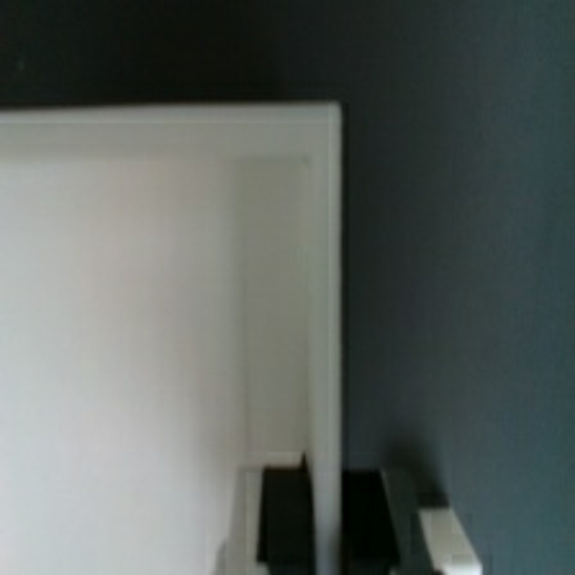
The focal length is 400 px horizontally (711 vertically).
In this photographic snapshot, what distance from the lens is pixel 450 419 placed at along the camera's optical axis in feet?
0.638

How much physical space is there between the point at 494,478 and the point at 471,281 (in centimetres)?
5.7

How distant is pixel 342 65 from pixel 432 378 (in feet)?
0.300

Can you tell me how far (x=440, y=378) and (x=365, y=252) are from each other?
0.050 m

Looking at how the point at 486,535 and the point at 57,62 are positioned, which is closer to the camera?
the point at 57,62

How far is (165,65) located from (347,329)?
0.338 feet

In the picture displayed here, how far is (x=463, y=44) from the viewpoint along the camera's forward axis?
0.582 ft

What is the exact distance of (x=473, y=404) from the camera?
194 mm

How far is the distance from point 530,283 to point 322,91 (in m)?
0.109

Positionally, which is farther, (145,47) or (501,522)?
(501,522)

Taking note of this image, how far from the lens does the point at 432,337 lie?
190 mm

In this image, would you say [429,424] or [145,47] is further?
[429,424]

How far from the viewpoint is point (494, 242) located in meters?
0.187

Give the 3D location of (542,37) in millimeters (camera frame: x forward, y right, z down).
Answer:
(179, 111, -61)

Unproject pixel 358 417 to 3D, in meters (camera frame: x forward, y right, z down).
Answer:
(0.192, 0.031, 0.036)

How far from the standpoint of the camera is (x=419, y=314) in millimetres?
188

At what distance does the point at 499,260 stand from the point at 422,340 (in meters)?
0.041

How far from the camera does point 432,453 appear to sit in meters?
0.196

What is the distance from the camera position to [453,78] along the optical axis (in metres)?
0.179

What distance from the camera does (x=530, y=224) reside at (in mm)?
187

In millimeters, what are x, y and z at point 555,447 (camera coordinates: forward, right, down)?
(198, 129, 45)
